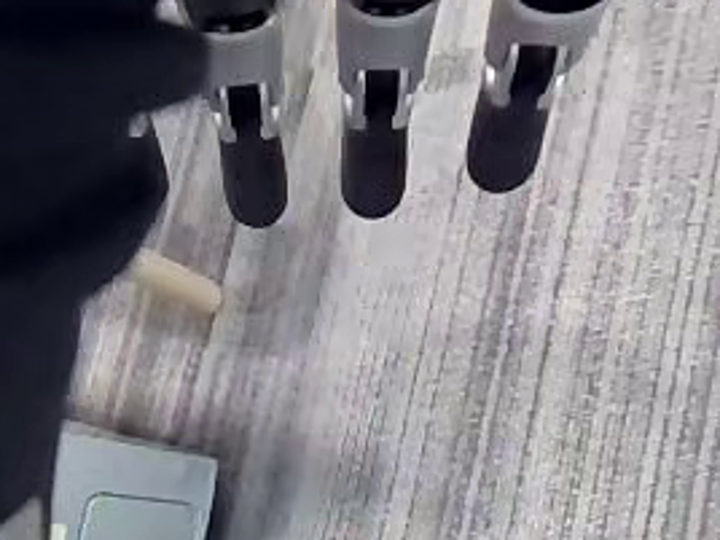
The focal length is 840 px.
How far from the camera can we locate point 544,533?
50.4cm

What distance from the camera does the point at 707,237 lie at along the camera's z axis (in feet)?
1.73

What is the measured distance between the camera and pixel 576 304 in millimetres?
544

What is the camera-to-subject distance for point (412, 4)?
5.75 inches

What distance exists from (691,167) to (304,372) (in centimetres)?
27.8

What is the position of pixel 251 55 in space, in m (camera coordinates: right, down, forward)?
(-0.020, -0.038, 0.156)

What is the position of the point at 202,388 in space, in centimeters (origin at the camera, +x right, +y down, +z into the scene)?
(-12.4, 9.3, 65.5)

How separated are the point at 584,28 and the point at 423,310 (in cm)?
44.5

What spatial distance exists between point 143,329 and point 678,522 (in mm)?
435

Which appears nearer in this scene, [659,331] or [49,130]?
[49,130]

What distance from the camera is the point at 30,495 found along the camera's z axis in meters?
0.07

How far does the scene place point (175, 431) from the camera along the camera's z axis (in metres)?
0.65

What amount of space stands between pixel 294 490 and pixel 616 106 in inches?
12.94

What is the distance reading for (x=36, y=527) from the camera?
76mm

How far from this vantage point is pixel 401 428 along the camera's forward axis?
1.852 ft

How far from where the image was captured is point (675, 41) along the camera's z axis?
57.7 cm

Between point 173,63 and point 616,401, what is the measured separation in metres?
0.49

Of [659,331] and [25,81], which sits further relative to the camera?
[659,331]

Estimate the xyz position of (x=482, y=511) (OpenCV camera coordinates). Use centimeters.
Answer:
(7.4, 14.9, 52.3)

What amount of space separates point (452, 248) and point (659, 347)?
5.81 inches
